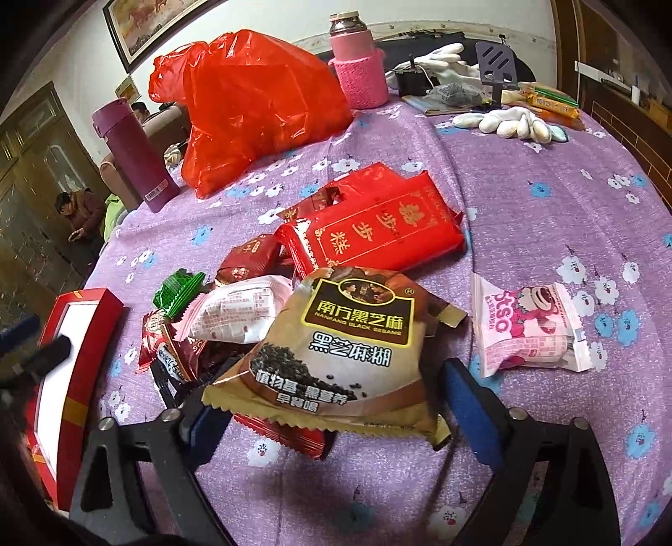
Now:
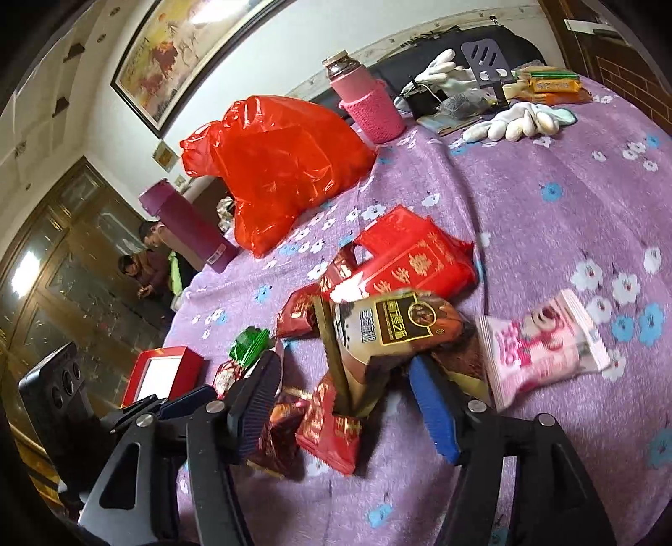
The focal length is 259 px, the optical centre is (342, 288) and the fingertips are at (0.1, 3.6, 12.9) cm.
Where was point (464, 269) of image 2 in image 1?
[457, 232]
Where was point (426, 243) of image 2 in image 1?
[420, 195]
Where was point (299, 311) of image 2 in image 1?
[247, 254]
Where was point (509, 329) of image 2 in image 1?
[504, 295]
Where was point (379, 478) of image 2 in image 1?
[345, 471]
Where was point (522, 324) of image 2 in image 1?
[520, 295]
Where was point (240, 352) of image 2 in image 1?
[166, 298]
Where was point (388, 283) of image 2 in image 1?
[370, 227]
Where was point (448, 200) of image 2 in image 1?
[433, 170]
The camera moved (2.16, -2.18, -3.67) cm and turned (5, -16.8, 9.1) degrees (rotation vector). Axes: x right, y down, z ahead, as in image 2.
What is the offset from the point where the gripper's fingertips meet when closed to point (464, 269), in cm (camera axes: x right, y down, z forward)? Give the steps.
In image 1: (457, 232)
Lens distortion: small
Without the rotation = (457, 232) rotated by (-5, 16.8, -9.1) degrees = (549, 220)
Disparity in x = 549 − 464 = 85 px
Pixels from centre = 549 − 342 = 207 px
Depth = (focal length × move right − pixels from centre × move ahead) / disparity = (259 × 2.16 − 207 × (-3.67)) / 85 = (559.44 − (-759.69)) / 85 = 1319.13 / 85 = 15.5 cm
Right of the camera ≈ 7.9 cm
Down from the camera ≈ -1.3 cm
Offset = (right, down, depth) − fingertips = (7.9, -1.3, 15.5) − (0.1, 3.6, 12.9) = (7.8, -4.9, 2.6) cm
If I closed now, would that point be between the fingertips? no
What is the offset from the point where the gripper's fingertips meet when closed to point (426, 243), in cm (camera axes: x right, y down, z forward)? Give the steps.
In image 1: (420, 195)
Lens distortion: small
Without the rotation = (420, 195) rotated by (-5, 16.8, -9.1) degrees = (492, 191)
Disparity in x = 492 − 426 = 66 px
Pixels from centre = 492 − 342 = 150 px
Depth = (focal length × move right − pixels from centre × move ahead) / disparity = (259 × 2.16 − 150 × (-3.67)) / 66 = (559.44 − (-550.5)) / 66 = 1109.94 / 66 = 16.8 cm
Right of the camera ≈ 5.7 cm
Down from the camera ≈ -3.1 cm
Offset = (right, down, depth) − fingertips = (5.7, -3.1, 16.8) − (0.1, 3.6, 12.9) = (5.6, -6.7, 3.9) cm
If I closed now, would that point be between the fingertips? no
